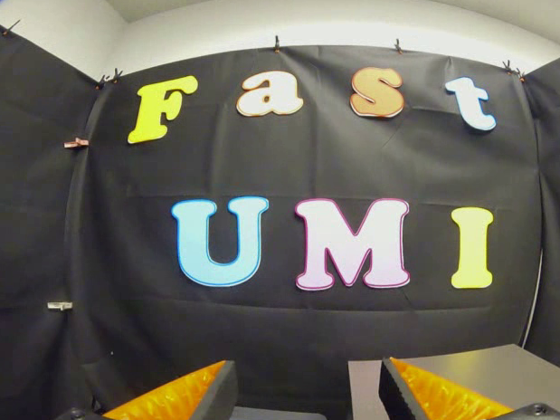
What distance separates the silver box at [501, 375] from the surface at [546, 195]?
~865 millimetres
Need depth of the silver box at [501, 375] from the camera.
The silver box at [501, 375] sits about 313 millimetres away.
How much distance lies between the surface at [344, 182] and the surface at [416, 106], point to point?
They're about 453 millimetres apart.
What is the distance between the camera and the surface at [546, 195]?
770 millimetres.
